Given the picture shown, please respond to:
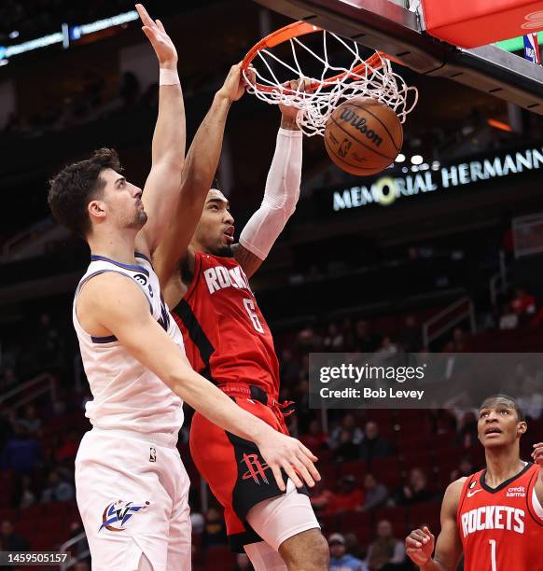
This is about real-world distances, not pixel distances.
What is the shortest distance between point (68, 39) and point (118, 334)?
22071mm

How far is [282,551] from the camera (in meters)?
3.78

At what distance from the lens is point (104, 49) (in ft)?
83.2

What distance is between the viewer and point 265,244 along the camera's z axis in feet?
15.7

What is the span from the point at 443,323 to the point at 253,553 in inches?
489

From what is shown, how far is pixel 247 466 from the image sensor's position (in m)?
3.96

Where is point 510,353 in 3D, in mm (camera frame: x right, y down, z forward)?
(3075, 869, 13398)

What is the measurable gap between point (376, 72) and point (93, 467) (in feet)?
7.77

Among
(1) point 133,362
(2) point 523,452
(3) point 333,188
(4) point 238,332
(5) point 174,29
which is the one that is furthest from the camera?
(5) point 174,29

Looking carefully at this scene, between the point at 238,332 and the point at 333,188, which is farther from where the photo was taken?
the point at 333,188

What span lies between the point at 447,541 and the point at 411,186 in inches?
500

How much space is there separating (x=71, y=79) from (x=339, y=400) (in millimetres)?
16753

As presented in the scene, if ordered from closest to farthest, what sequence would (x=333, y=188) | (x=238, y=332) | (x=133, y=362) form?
(x=133, y=362), (x=238, y=332), (x=333, y=188)

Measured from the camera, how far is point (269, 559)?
4.08 meters

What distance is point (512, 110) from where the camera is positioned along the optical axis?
729 inches

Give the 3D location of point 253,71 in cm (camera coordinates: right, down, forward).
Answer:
(-8, -95, 462)

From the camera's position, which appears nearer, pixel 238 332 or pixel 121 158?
pixel 238 332

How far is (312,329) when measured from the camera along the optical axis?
1728 cm

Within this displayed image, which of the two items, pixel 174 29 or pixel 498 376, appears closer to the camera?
pixel 498 376

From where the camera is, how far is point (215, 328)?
13.9ft

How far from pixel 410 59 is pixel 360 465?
27.4ft

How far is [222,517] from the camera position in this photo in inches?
462

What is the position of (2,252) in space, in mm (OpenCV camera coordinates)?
(-6030, -742, 23359)
